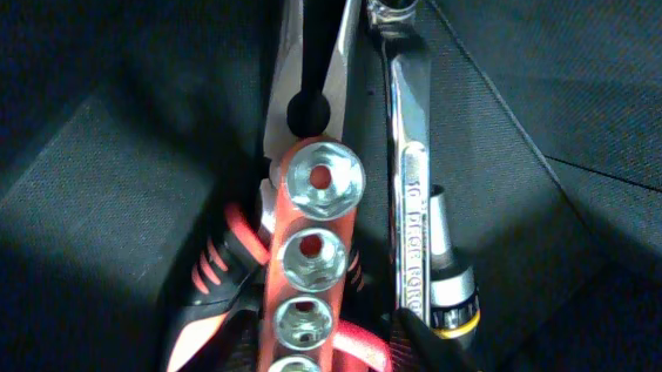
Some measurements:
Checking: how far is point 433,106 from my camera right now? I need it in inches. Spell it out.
five inches
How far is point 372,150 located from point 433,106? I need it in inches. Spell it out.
one inch
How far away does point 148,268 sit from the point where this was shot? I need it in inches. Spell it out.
four inches
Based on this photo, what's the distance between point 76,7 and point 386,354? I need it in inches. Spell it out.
four inches
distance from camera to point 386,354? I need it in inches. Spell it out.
four inches
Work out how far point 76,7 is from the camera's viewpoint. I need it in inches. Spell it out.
three inches
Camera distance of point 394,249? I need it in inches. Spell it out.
four inches
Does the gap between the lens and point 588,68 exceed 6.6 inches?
no
